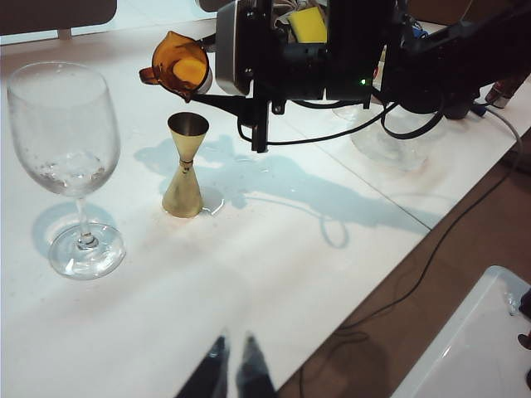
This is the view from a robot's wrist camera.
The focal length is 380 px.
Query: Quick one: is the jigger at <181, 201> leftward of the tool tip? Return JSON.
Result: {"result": true}
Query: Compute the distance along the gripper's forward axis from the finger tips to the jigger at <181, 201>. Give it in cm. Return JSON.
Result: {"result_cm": 33.5}
